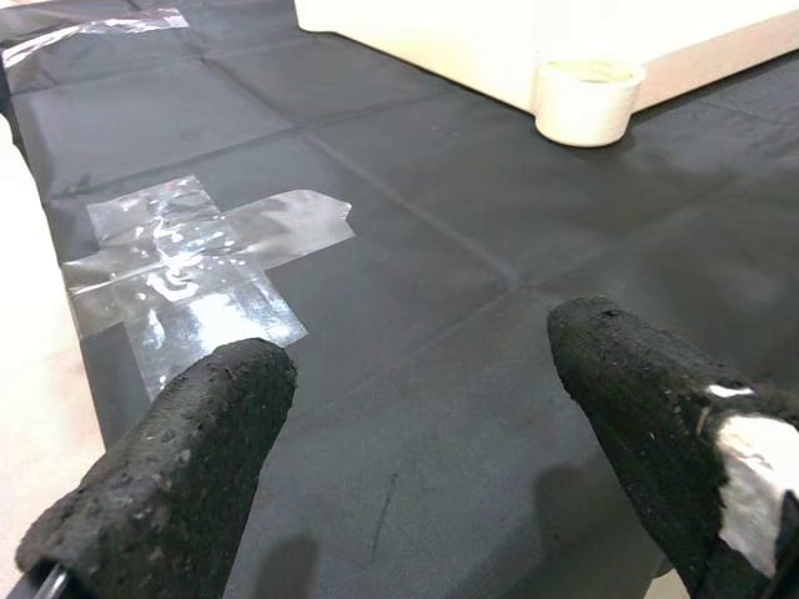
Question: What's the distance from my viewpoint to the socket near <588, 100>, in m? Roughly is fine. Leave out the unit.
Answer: 0.28

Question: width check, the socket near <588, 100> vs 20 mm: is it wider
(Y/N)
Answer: Y

